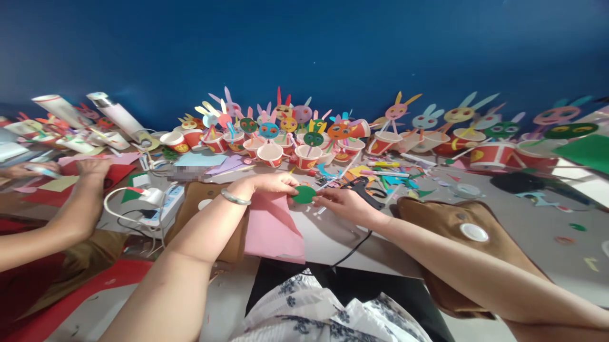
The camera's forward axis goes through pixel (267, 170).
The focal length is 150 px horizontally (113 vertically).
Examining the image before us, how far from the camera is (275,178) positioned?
31.2 cm

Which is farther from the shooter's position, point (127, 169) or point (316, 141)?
point (127, 169)

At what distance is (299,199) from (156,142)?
2.073 feet

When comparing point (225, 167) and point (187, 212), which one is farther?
point (225, 167)

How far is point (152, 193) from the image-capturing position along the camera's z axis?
1.121 ft

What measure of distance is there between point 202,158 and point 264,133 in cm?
26.3

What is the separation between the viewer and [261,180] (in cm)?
30.5

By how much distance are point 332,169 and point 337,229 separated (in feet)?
0.773

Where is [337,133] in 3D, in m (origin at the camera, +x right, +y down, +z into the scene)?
(0.184, -0.130, 0.400)

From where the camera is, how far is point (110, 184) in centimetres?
46.6

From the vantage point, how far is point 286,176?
0.330m

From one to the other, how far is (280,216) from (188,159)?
1.284 ft

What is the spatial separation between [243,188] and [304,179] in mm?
215

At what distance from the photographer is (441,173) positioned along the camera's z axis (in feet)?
1.464

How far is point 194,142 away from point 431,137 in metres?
0.774

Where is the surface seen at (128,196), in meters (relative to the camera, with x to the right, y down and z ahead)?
(-0.405, 0.099, 0.440)

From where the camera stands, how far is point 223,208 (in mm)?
277

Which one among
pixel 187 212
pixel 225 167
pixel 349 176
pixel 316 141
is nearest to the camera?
pixel 187 212

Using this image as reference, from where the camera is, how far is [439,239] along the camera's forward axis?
0.706 feet

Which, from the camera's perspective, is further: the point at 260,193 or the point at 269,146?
the point at 269,146

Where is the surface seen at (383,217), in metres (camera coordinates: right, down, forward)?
(0.187, 0.101, 0.245)

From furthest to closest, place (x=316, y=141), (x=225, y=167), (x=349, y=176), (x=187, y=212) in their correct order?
1. (x=225, y=167)
2. (x=349, y=176)
3. (x=316, y=141)
4. (x=187, y=212)

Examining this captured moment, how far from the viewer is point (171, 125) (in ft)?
2.288
